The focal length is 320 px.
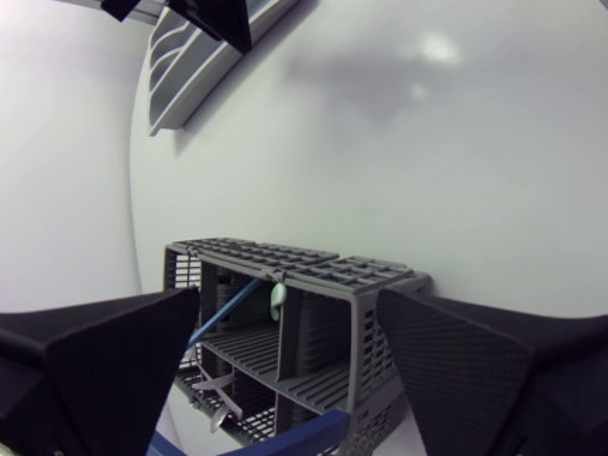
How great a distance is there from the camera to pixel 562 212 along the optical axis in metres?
0.169

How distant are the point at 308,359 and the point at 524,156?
0.688 ft

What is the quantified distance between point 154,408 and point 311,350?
0.475ft

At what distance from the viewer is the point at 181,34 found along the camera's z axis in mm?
514

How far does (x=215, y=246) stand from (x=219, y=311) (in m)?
0.063

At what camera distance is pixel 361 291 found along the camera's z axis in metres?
0.156

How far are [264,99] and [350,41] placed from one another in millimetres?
135

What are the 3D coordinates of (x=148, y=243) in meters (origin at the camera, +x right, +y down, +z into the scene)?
(-0.328, 0.035, 0.623)

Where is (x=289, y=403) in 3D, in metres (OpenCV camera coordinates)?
(-0.009, 0.123, 0.201)

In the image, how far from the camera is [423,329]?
80mm

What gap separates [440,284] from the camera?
9.18 inches

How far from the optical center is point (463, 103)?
21.8cm

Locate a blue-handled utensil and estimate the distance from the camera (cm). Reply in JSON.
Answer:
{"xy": [227, 309], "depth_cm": 26.4}

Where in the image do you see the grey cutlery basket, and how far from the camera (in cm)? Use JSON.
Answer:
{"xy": [316, 290], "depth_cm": 16.2}

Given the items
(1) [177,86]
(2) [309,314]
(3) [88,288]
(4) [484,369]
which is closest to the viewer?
(4) [484,369]

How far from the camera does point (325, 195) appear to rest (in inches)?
12.24

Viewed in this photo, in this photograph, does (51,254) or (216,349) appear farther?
(51,254)

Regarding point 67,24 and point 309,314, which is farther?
point 67,24

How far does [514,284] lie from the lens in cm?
19.3
